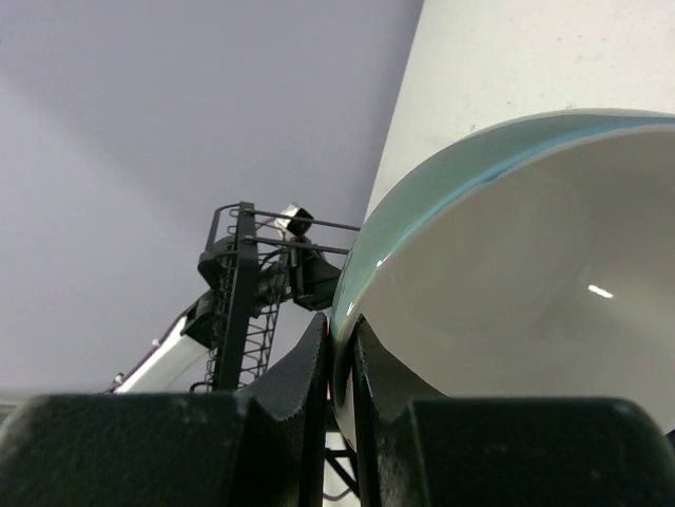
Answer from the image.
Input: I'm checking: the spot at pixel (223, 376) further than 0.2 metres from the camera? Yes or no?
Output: yes
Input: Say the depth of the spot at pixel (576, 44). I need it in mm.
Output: around 390 millimetres
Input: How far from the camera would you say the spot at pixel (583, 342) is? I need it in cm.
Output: around 17.8 centimetres
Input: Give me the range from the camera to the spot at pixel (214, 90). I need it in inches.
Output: around 30.4 inches
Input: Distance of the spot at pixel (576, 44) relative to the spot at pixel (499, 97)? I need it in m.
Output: around 0.112 metres
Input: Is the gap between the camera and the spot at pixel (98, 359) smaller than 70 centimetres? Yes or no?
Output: no
